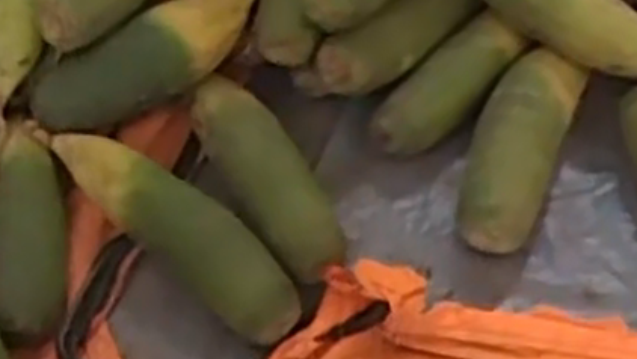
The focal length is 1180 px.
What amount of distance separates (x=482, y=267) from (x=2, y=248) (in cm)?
32.2

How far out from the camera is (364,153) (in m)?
0.87

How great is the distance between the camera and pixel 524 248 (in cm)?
81.9

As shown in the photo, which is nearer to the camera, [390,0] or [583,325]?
[583,325]

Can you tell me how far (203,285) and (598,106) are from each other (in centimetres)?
32.4

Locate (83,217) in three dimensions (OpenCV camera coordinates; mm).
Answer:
(-167, 27, 837)

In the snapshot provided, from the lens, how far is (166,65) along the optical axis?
850 mm

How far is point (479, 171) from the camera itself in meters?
0.78

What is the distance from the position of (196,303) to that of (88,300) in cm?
7.2

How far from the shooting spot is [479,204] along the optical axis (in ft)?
2.55

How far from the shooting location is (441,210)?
854mm

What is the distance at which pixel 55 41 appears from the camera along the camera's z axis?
82.6cm

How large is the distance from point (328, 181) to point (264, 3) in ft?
0.45

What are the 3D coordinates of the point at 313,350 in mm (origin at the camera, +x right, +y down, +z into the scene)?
(-4, 112, 775)

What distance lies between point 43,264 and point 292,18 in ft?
0.80

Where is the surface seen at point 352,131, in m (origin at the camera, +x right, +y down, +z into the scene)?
(0.025, -0.035, 0.875)

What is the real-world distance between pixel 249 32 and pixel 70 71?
135mm

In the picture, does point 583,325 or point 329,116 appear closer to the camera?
point 583,325

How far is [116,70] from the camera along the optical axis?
84.4cm

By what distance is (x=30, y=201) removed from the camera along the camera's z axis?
0.80m

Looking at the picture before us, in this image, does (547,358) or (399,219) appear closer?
(547,358)
